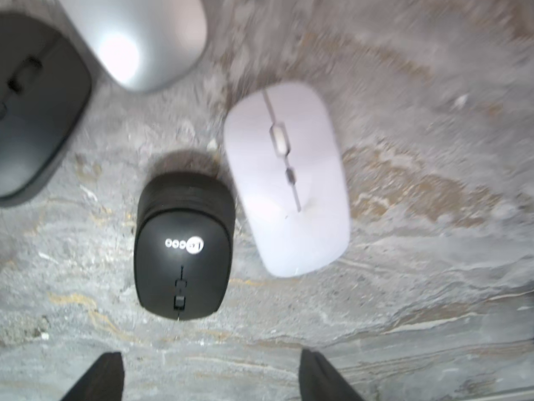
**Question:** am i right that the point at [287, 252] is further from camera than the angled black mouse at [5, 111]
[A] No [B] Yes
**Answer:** [B]

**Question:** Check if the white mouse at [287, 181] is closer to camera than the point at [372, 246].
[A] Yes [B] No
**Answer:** [A]

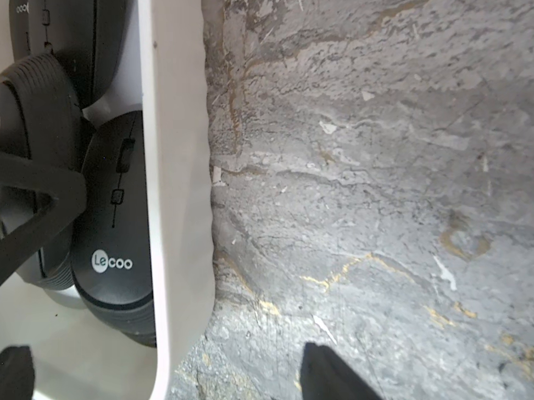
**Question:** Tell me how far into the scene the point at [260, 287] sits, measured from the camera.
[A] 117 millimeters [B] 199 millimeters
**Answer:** [B]

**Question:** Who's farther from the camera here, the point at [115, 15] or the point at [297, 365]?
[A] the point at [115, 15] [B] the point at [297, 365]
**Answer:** [B]

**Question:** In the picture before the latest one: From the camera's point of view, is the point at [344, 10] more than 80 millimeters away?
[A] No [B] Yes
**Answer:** [B]

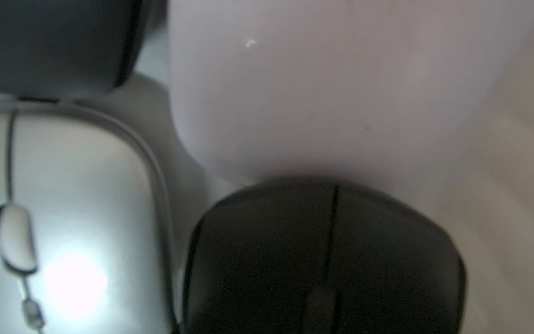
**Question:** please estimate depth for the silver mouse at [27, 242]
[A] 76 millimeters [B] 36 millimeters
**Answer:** [A]

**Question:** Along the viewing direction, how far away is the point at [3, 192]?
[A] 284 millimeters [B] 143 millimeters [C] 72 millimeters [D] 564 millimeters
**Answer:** [C]

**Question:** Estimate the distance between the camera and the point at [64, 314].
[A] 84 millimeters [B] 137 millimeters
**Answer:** [A]

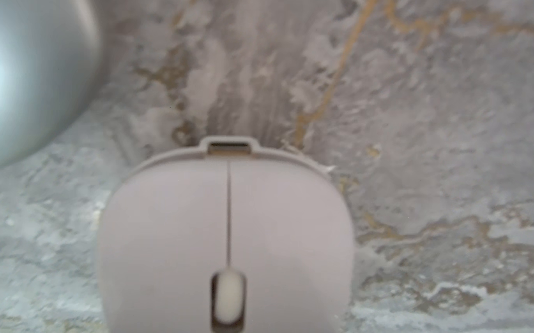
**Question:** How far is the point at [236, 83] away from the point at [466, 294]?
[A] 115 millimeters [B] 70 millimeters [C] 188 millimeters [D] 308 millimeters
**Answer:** [A]

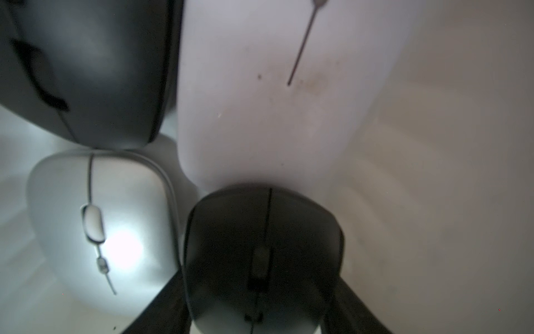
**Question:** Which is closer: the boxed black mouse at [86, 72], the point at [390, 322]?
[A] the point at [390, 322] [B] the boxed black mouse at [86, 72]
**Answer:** [B]

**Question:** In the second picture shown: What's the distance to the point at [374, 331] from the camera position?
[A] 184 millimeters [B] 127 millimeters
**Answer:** [A]

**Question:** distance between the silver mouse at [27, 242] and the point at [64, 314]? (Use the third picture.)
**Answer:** 19 millimeters

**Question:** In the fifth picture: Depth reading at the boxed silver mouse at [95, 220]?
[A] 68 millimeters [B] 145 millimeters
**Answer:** [A]

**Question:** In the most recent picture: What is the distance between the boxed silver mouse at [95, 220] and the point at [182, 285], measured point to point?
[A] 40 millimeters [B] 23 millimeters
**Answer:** [A]

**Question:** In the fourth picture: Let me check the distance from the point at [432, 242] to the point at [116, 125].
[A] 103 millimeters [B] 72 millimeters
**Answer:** [A]

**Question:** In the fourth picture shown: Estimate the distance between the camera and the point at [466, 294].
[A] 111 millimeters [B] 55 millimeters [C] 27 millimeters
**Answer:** [A]

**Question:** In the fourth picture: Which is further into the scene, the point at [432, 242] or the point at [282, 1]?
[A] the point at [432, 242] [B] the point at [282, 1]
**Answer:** [A]

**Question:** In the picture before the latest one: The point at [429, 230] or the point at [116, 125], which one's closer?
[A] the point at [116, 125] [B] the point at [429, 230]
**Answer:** [A]

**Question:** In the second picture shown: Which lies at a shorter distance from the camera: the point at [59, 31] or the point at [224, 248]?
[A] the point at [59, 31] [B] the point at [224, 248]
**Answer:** [A]

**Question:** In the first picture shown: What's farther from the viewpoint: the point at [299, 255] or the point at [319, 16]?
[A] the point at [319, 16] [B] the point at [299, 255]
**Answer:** [B]

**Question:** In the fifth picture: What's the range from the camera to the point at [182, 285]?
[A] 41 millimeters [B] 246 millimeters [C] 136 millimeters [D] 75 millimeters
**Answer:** [D]

